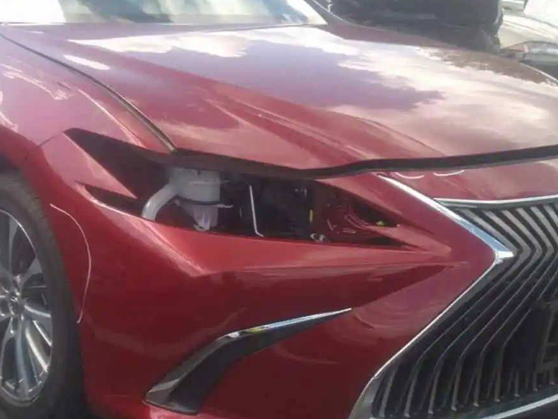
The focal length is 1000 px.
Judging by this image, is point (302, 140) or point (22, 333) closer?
point (302, 140)

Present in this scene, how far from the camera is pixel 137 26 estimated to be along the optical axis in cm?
331

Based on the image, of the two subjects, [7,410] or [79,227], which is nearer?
[79,227]

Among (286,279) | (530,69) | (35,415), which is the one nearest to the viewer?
(286,279)

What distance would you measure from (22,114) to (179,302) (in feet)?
2.62

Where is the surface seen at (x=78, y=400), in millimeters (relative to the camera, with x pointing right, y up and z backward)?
(-543, -517, -2675)

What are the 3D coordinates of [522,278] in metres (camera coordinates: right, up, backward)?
(0.54, -0.16, -2.33)

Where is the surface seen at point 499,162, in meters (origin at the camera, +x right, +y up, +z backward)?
(0.52, 0.11, -2.49)

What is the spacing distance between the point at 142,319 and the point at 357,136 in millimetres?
666

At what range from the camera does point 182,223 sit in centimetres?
234

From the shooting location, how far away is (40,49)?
289 centimetres

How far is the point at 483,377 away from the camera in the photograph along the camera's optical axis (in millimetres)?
2418

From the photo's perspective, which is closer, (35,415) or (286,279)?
(286,279)

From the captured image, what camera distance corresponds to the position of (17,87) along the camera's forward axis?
2.77 m

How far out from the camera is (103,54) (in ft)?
9.34

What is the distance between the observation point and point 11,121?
2723mm

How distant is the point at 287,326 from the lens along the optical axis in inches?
87.8

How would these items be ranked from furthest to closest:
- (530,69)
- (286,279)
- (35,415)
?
(530,69) → (35,415) → (286,279)

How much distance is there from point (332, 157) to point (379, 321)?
15.6 inches

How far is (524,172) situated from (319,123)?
503mm

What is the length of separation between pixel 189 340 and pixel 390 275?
47cm

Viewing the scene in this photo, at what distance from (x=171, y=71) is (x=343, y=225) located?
70 centimetres

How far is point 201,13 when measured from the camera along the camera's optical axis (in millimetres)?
3670
